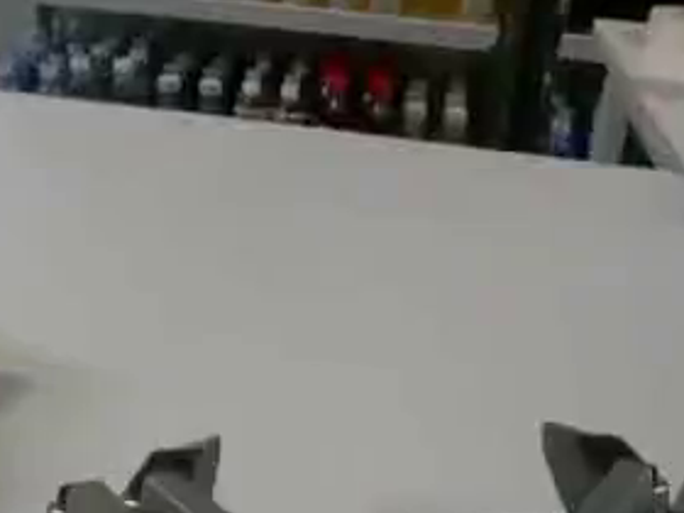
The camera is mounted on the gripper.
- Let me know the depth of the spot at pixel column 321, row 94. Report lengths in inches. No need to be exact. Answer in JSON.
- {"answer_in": 55}
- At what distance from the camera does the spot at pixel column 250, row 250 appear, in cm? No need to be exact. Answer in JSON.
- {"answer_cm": 49}
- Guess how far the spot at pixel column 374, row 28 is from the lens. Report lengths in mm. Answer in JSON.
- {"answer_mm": 1315}
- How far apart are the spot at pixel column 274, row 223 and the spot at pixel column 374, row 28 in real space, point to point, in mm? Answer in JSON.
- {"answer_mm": 867}
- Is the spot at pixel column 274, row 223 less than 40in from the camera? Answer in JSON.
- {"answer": true}
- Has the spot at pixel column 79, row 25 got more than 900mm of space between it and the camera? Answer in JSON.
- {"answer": true}
